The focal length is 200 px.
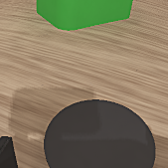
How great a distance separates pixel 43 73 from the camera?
212 millimetres

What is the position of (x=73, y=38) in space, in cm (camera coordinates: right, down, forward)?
(-1.4, -6.6, 27.5)

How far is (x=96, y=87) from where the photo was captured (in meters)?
0.202

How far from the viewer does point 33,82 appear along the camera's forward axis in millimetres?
201

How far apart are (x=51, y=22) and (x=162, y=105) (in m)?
0.214

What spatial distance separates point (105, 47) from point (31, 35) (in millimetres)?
110

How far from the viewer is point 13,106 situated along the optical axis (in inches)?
6.87

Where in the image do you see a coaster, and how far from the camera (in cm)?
(99, 148), 14.6 cm

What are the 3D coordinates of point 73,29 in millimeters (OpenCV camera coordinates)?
(-17, -84, 292)

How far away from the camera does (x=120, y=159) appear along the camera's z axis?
13.9cm

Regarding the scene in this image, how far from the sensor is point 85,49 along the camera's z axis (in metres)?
0.256

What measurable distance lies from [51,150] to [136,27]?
0.265m

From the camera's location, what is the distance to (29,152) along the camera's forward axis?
0.142m

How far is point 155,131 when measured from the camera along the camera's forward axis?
16.6 cm
